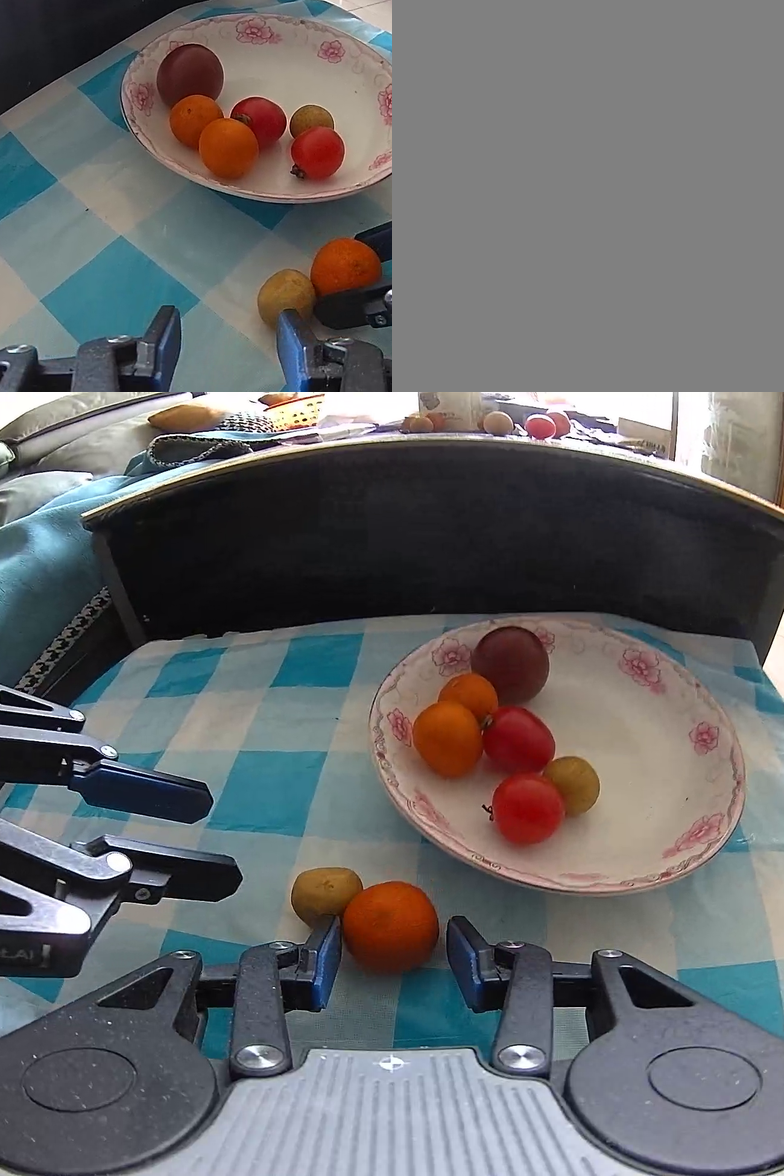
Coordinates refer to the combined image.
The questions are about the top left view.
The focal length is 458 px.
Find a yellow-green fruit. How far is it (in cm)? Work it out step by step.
Position in the image: (286, 297)
Edge pixels: (257, 307), (313, 286)
Span in pixels = √((313 − 257)² + (307 − 286)²) = 60 px
Real span ≈ 2.7 cm
Distance = focal length × real span ÷ span in pixels = 458 × 2.7 ÷ 60 = 20.6 cm
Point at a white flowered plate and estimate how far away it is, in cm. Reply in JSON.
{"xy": [353, 75], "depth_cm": 30.5}
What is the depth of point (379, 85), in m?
0.289
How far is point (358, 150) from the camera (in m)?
0.270
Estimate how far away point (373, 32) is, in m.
0.385
